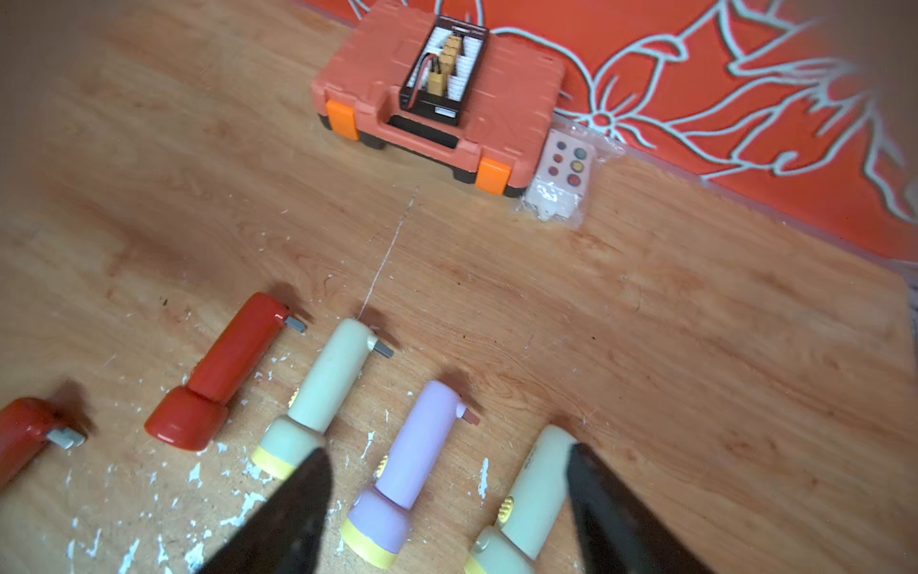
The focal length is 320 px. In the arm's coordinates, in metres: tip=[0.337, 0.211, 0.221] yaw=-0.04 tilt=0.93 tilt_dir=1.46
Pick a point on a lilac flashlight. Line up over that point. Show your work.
Lilac flashlight: at (413, 461)
Where the gripper would land: (429, 455)
Offset right in the image: about -0.013 m
Offset up in the image: about -0.005 m
Image right, in the arm's axes = (cos(yaw), sin(yaw)) = (cos(-0.04), sin(-0.04)) = (0.999, -0.040)
Image up, in the arm's axes = (-sin(yaw), cos(yaw)) = (0.040, 0.999)
Move = offset right * image right + offset up * image up = -0.013 * (0.999, -0.040) + (-0.005) * (0.040, 0.999) = (-0.013, -0.004) m
Target = tip + move = (0.337, 0.211) + (-0.013, -0.004) = (0.324, 0.207) m
Length of the move = sqrt((-0.013)^2 + (-0.004)^2) = 0.014 m
Lined up before the move (within 0.02 m)? 0.014 < 0.02, so yes
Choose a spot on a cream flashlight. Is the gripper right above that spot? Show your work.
Cream flashlight: at (537, 486)
Where the gripper would land: (429, 455)
Offset right in the image: about 0.084 m
Offset up in the image: about -0.020 m
Image right, in the arm's axes = (cos(yaw), sin(yaw)) = (cos(-0.04), sin(-0.04)) = (0.999, -0.040)
Image up, in the arm's axes = (-sin(yaw), cos(yaw)) = (0.040, 0.999)
Move = offset right * image right + offset up * image up = 0.084 * (0.999, -0.040) + (-0.020) * (0.040, 0.999) = (0.083, -0.023) m
Target = tip + move = (0.337, 0.211) + (0.083, -0.023) = (0.420, 0.188) m
Length of the move = sqrt(0.083^2 + (-0.023)^2) = 0.086 m
Lined up (within 0.02 m)? 0.086 >= 0.02, so no
